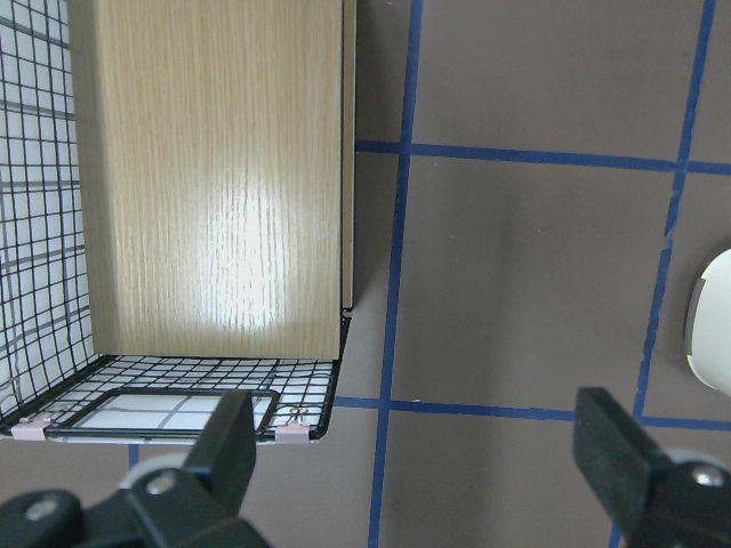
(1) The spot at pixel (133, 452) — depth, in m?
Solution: 0.49 m
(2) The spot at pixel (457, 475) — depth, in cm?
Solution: 50 cm
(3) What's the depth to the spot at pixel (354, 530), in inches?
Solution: 20 in
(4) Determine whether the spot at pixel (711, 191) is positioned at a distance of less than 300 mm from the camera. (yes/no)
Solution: No
